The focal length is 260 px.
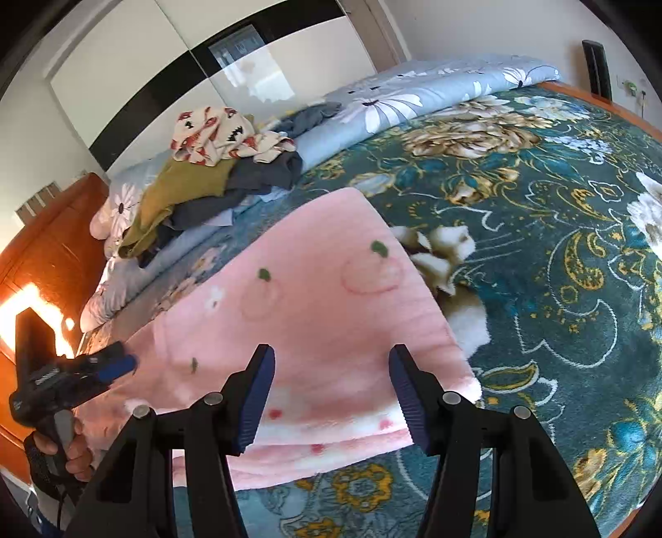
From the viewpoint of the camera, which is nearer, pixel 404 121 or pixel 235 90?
pixel 404 121

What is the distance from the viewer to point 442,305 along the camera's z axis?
17.6 cm

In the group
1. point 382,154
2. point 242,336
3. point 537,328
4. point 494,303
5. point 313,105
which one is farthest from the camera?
point 313,105

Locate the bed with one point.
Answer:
[558,248]

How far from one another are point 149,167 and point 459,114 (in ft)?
3.927

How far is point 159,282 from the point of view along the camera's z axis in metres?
0.518

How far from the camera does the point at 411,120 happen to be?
1.455ft

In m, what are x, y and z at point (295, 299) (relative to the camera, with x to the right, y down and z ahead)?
(-0.025, 0.010, 0.186)

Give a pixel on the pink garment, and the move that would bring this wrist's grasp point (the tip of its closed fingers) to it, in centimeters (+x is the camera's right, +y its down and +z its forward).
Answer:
[331, 331], offset (0.0, -0.8, 2.7)

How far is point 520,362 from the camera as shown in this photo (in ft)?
0.401

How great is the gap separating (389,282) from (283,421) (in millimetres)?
105

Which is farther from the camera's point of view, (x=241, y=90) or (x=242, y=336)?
(x=241, y=90)

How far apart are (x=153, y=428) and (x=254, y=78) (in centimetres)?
179.7

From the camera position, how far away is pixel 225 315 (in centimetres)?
21.3

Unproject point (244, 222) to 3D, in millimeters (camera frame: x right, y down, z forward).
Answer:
(-163, -121, 457)

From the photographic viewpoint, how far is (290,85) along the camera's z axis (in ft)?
4.083

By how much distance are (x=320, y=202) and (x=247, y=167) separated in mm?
279

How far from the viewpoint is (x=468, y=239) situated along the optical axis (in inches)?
7.88

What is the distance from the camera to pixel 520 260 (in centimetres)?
16.2
